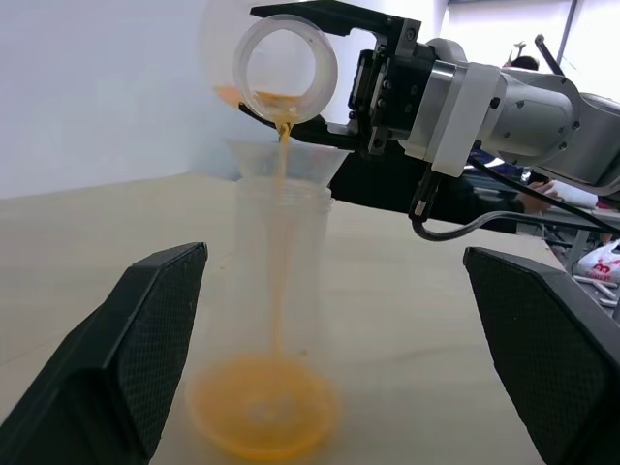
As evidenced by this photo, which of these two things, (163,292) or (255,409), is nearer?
(163,292)

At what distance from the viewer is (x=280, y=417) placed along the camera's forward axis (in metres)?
0.224

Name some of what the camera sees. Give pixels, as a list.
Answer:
- thin orange stream [284,139]

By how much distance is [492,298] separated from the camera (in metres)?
0.087

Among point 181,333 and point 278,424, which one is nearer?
point 181,333

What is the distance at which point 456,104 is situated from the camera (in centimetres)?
18.9

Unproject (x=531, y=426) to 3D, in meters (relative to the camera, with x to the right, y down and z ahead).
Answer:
(0.042, 0.037, 0.071)

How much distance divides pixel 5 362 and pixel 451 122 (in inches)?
12.16

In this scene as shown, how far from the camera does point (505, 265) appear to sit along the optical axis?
0.272 ft

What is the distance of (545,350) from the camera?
68 mm

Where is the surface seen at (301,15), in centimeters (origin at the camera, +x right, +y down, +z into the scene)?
(-0.4, -11.5, 19.9)

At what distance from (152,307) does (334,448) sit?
0.180 meters

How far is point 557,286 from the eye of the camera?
0.070 meters

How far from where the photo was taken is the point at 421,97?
7.82 inches

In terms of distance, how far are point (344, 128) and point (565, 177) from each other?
149mm

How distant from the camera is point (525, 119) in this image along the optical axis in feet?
0.707

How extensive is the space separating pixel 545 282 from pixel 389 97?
15.4 centimetres
